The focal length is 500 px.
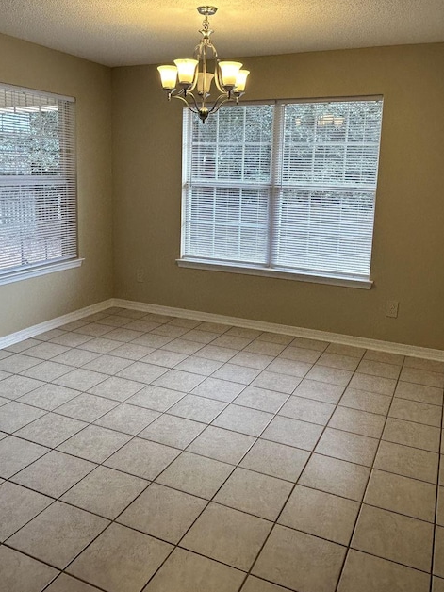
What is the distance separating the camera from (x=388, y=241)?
3.93 meters

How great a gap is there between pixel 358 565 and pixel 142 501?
90 cm

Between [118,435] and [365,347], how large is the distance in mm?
2264

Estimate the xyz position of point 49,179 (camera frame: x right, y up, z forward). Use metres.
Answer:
(-1.47, 0.99, 4.17)

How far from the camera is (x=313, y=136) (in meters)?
4.05

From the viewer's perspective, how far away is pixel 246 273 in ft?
14.8

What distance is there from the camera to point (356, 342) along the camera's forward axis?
4.22 meters

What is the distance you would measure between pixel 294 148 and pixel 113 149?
183 cm

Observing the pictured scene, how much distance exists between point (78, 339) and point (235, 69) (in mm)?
2526

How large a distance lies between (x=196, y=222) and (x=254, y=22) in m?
1.97

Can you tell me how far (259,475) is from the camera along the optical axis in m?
2.46

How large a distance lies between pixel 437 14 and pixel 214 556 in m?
3.07

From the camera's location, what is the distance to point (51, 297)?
4.41m

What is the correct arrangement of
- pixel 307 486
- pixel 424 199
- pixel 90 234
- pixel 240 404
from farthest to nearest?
pixel 90 234 > pixel 424 199 > pixel 240 404 > pixel 307 486

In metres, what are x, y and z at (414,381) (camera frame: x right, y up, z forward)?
(1.34, -0.59, 3.56)

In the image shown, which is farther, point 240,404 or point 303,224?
point 303,224

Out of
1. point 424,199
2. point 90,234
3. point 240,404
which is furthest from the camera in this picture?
point 90,234

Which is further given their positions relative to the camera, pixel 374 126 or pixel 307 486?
pixel 374 126

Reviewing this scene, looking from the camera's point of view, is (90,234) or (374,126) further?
(90,234)

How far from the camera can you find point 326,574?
1.90 meters

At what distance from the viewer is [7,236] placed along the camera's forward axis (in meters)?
3.88

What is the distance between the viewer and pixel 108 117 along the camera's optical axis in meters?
4.73

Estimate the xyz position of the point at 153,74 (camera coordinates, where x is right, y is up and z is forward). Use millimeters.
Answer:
(-637, 2056, 4472)
